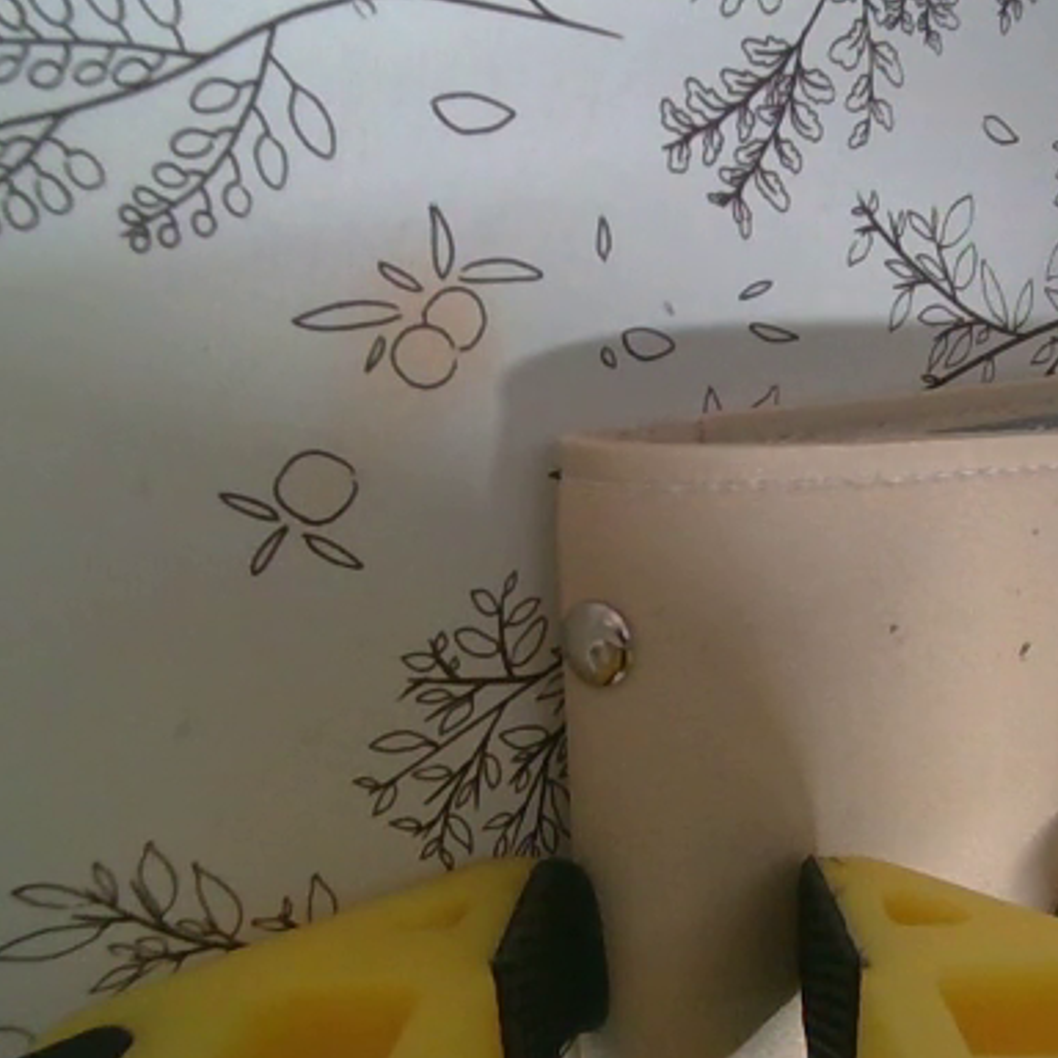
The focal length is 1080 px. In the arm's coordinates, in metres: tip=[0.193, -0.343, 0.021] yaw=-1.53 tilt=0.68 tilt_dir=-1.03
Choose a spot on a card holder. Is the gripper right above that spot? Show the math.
Card holder: pixel (924, 648)
Going straight down, the gripper lands at: (677, 904)
Error right in the image ≈ 0.019 m
Error up in the image ≈ 0.022 m
Image right, in the arm's axes = (cos(yaw), sin(yaw)) = (cos(-1.53), sin(-1.53)) = (0.041, -0.999)
Image up, in the arm's axes = (-sin(yaw), cos(yaw)) = (0.999, 0.041)
Move = error right * image right + error up * image up = 0.019 * (0.041, -0.999) + 0.022 * (0.999, 0.041) = (0.023, -0.018) m
Goal = tip + move = (0.193, -0.343) + (0.023, -0.018) = (0.216, -0.361) m
Distance to move = sqrt(0.023^2 + (-0.018)^2) = 0.029 m
Lined up (within 0.02 m)? 0.029 >= 0.02, so no
